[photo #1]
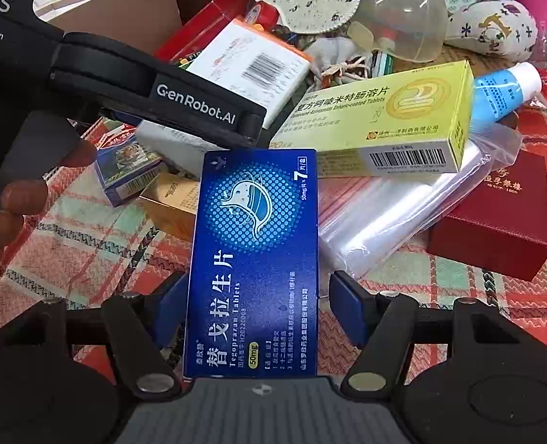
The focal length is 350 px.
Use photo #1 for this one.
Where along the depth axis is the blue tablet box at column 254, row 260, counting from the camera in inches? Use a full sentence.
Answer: Looking through the camera, the blue tablet box at column 254, row 260 is about 5.1 inches away.
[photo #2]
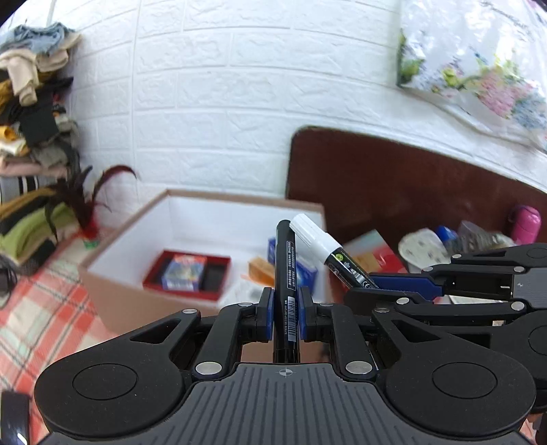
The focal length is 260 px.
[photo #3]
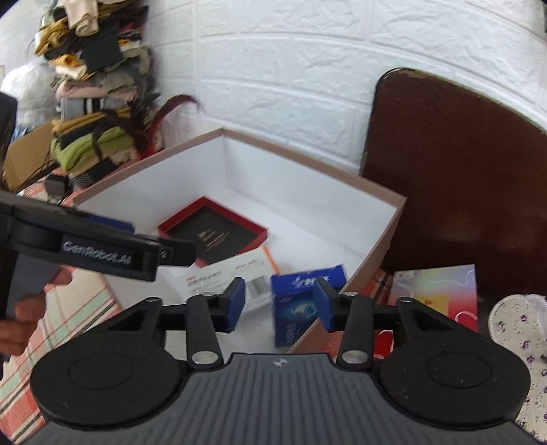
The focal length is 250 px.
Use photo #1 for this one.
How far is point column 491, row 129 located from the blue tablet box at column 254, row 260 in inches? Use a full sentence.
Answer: The Euclidean distance from point column 491, row 129 to the blue tablet box at column 254, row 260 measures 5.6 inches.
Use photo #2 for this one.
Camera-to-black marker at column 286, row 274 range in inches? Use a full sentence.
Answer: Relative to the camera, the black marker at column 286, row 274 sits at a depth of 5.7 inches.
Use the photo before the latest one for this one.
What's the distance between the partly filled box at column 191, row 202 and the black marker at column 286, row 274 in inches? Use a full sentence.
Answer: distance from the partly filled box at column 191, row 202 to the black marker at column 286, row 274 is roughly 14.7 inches
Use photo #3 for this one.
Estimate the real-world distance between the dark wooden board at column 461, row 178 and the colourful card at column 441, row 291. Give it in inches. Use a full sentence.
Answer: From the dark wooden board at column 461, row 178 to the colourful card at column 441, row 291 it is 4.7 inches.
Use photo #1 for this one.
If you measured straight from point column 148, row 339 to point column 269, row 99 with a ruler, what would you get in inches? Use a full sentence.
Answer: The distance of point column 148, row 339 from point column 269, row 99 is about 6.9 inches.
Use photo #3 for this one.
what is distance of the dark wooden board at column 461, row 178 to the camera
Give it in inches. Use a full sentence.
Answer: From the lens, the dark wooden board at column 461, row 178 is about 8.4 inches away.
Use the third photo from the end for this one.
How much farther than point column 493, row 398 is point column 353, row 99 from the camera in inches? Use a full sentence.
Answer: The depth of point column 353, row 99 exceeds that of point column 493, row 398 by 5.9 inches.
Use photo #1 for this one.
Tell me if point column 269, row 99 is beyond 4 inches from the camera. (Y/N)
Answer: Y
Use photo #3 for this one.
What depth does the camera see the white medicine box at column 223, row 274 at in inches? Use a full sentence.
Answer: Looking through the camera, the white medicine box at column 223, row 274 is about 10.8 inches away.
